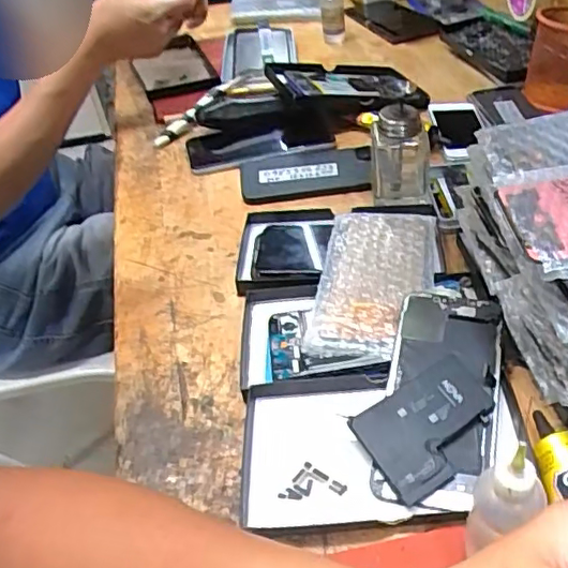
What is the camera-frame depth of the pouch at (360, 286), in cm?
51.1
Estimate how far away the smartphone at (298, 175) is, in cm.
66.7
